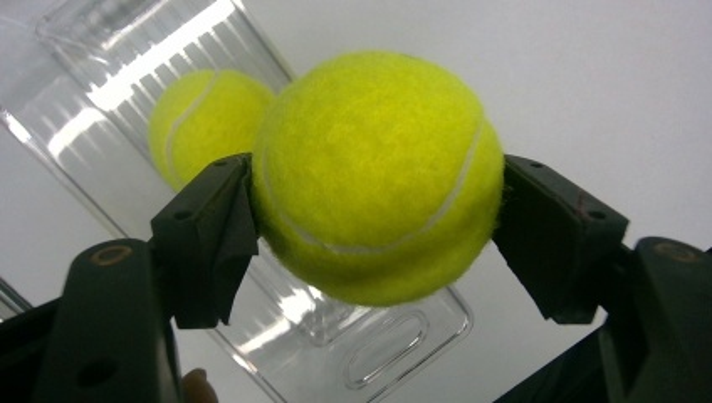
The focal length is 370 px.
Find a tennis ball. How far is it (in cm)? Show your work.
Location: (209, 111)
Edge pixels: (150, 149), (265, 87)
Size in the image = sqrt((265 - 150)**2 + (149 - 87)**2) = 131 px
True size ~ 5.7 cm
Distance = focal length * true size / size in the image = 370 * 5.7 / 131 = 16.1 cm
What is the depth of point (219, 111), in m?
0.15
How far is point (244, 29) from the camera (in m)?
0.20
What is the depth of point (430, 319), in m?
0.25
